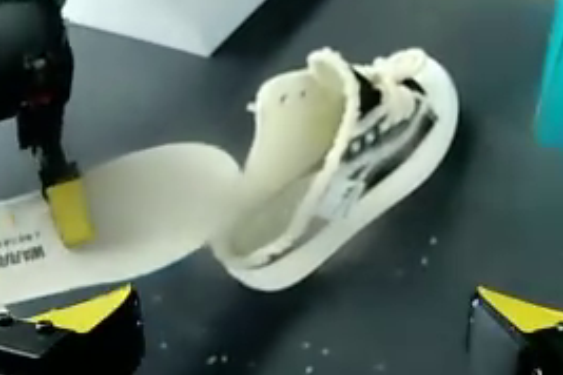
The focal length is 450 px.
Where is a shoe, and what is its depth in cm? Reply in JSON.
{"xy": [351, 137], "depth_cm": 29.6}
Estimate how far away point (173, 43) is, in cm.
55.8
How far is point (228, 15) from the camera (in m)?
0.550
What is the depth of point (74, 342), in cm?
7.3
